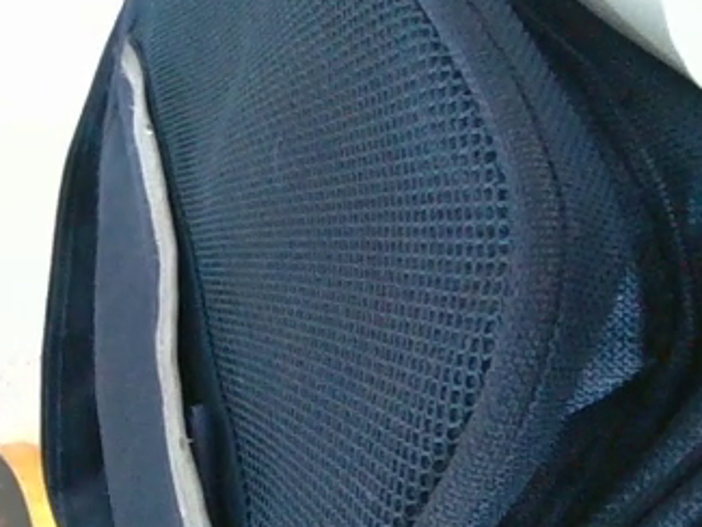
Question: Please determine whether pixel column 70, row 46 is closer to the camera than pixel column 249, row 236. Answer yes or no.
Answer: no

